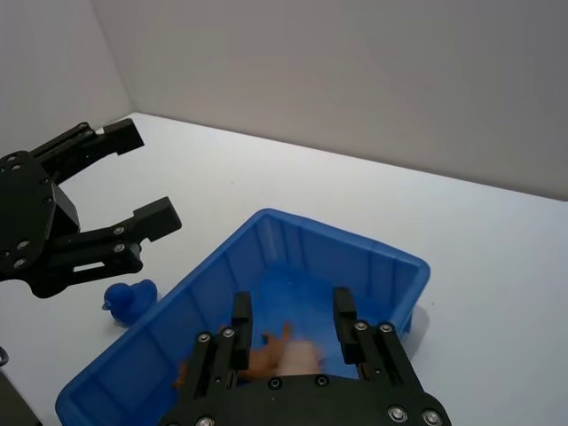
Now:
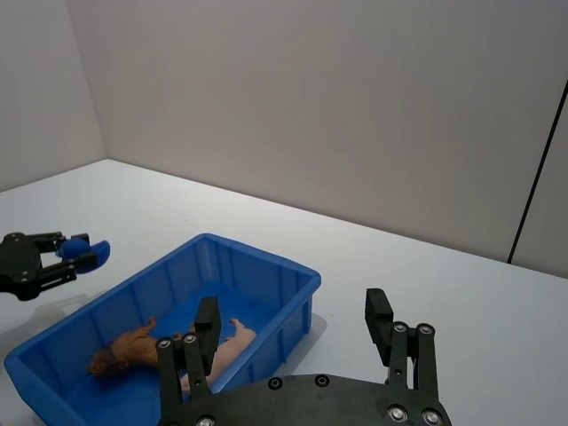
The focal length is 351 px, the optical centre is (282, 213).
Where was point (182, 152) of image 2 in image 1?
[219, 99]
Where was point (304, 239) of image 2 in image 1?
[379, 199]
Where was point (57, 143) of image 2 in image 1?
[81, 101]
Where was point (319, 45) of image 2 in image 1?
out of view
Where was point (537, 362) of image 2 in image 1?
out of view
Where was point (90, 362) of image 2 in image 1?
[154, 380]
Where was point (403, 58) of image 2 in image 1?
out of view
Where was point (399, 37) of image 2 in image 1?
out of view
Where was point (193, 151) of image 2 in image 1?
[232, 97]
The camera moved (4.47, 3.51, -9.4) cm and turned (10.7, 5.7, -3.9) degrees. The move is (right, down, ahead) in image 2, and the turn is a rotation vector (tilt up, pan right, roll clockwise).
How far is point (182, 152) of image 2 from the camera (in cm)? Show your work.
Same point in image 1: (219, 99)
Lens distortion: small
With the camera's turn undone = (219, 99) rotated by (-10.7, -5.7, 3.9) degrees = (191, 161)
Shift in x = 191 - 182 = 9 px, too small to triangulate
Depth ~ 76.9 cm
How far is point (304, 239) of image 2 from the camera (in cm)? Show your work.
Same point in image 1: (379, 199)
Lens distortion: small
With the camera's turn undone = (379, 199) rotated by (-10.7, -5.7, 3.9) degrees = (342, 270)
Shift in x = 342 - 304 = 38 px
Pixels from centre = 342 - 282 = 60 px
Depth = (focal length * move right - pixels from centre * move ahead) / shift = (351 * 4.47 - 60 * (-9.4)) / 38 = (1568.97 - (-564)) / 38 = 2132.97 / 38 = 56.1 cm
